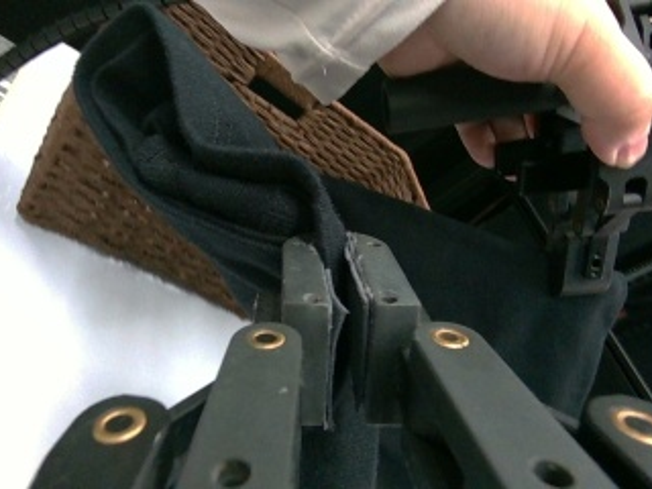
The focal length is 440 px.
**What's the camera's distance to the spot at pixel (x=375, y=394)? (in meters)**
~0.082 m.

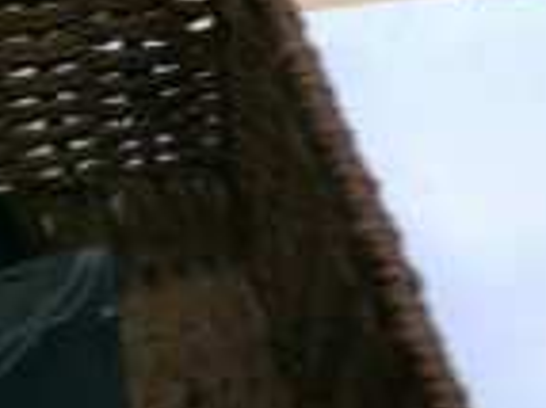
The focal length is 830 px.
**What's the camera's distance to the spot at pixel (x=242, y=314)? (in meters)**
~0.288 m.

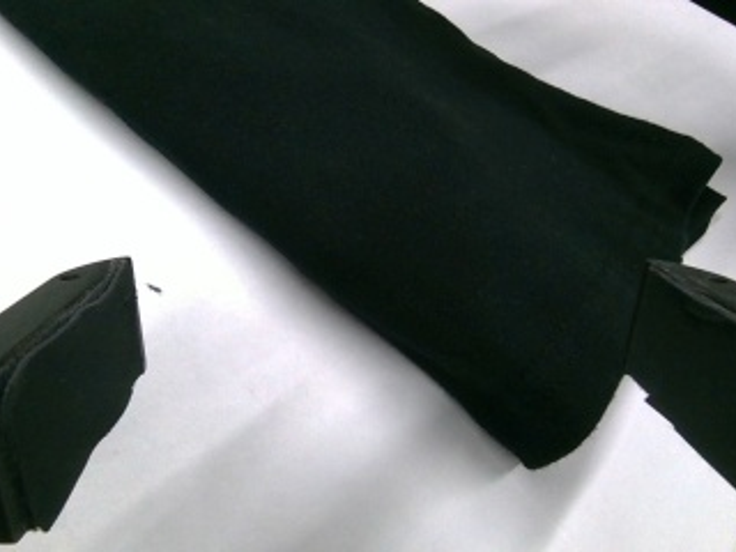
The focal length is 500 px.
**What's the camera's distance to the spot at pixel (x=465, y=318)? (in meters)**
~0.155 m.

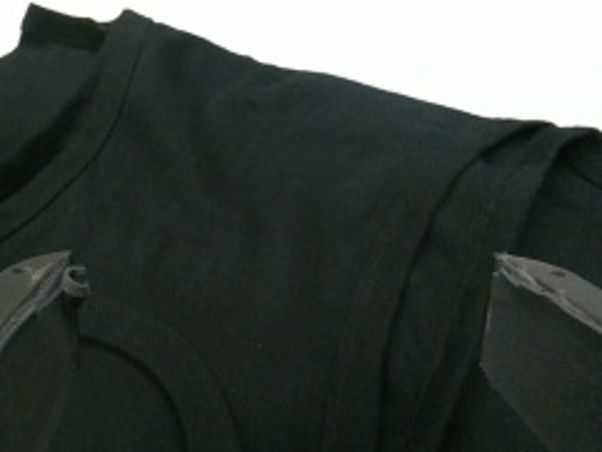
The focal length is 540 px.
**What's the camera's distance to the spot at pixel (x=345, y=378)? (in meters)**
~0.177 m.

